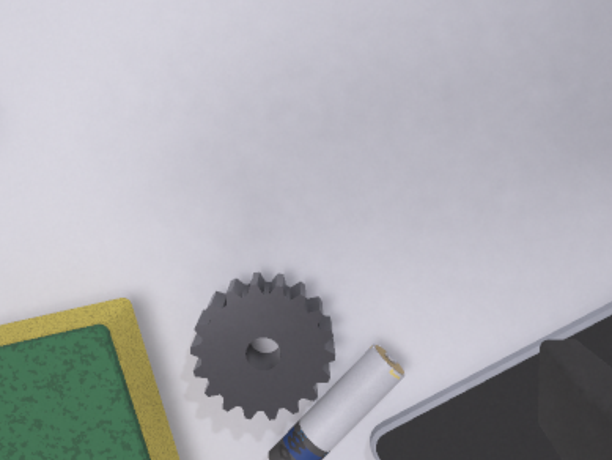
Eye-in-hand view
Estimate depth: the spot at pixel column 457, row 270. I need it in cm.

Approximately 28.1cm

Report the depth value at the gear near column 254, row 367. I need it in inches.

Approximately 10.6in

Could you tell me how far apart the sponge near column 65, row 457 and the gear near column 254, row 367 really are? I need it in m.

Approximately 0.075m

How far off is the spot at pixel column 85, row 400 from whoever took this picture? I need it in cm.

Approximately 24.8cm

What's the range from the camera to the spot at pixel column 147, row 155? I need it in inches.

Approximately 10.7in

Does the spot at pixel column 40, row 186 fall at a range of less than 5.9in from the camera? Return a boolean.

False

